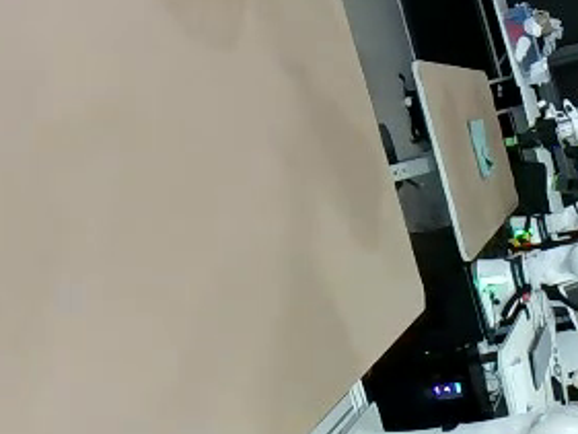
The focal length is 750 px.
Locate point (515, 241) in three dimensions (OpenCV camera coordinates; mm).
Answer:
(811, 83, 2600)

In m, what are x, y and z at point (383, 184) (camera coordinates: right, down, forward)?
(0.153, -0.055, 1.214)

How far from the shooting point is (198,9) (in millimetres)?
800

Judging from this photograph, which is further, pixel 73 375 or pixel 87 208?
pixel 87 208

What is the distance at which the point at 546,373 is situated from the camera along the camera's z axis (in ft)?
8.181

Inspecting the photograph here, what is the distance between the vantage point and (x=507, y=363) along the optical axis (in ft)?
6.844

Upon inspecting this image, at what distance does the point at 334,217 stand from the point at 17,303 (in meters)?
0.569

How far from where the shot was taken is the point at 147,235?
2.089ft

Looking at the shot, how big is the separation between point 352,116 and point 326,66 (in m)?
0.097

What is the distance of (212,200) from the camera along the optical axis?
740mm

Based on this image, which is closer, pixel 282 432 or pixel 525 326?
pixel 282 432

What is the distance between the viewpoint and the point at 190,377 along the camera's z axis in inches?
25.12

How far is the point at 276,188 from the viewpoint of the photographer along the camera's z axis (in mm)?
874

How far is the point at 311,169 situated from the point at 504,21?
323.1 cm

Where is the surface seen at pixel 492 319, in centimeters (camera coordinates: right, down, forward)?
(59.0, 29.7, 210.0)

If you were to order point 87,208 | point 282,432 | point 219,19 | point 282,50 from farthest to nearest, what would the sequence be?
1. point 282,50
2. point 219,19
3. point 282,432
4. point 87,208

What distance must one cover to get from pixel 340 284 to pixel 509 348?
53.72 inches

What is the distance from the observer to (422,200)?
86.34 inches

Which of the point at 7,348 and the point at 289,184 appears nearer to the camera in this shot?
the point at 7,348

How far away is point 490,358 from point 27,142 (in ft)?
5.882

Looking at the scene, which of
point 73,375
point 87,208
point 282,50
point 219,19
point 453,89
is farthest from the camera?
point 453,89

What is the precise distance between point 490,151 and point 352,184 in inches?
65.81

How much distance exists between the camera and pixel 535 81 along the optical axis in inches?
155.17
